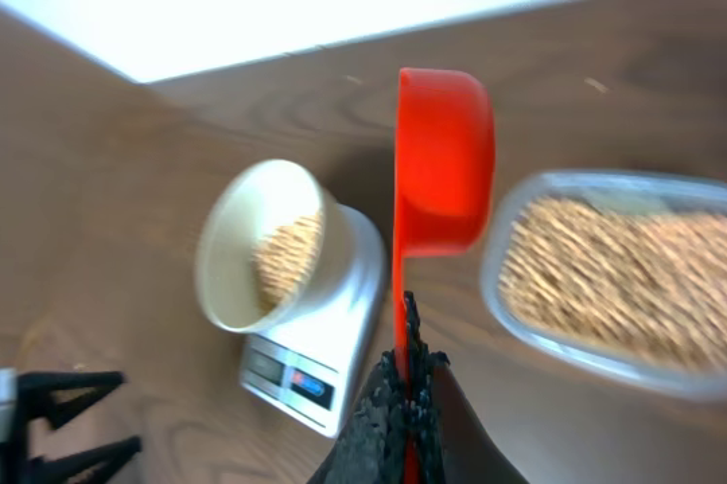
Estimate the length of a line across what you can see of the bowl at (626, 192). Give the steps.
Actual span ≈ 12.4 cm
Edge pixels: (621, 380), (665, 175)
Span in the image = sqrt((665 - 621)^2 + (380 - 175)^2) = 210 px
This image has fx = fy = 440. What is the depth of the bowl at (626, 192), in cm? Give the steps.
Depth = focal length * actual span / span in the image = 440 * 12.4 / 210 = 26.0 cm
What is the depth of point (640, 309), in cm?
26.8
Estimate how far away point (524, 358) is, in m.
0.34
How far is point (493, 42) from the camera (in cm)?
45.6
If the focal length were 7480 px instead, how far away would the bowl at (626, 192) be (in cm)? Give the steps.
Depth = focal length * actual span / span in the image = 7480 * 12.4 / 210 = 441.7 cm
